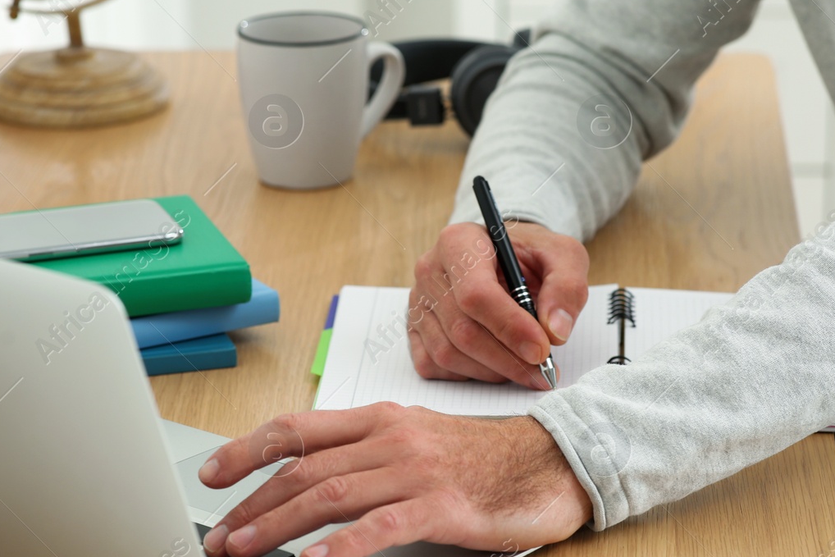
Camera-to-spiral notebook seen at x=588, y=347 range?
roughly 94.0 centimetres
What's the z-distance of the silver smartphone seen at x=60, y=230 from the camera?
roughly 97.8 centimetres
What's the depth of the globe stand seen at x=76, y=86 in this frame?
roughly 128.0 centimetres
Which sits closer to the camera, the point at x=750, y=196 or the black pen seen at x=509, y=263, in this frame?
the black pen seen at x=509, y=263
From the silver smartphone seen at x=60, y=230, how far is the black pen seen at x=509, y=263?
roughly 24.7 centimetres
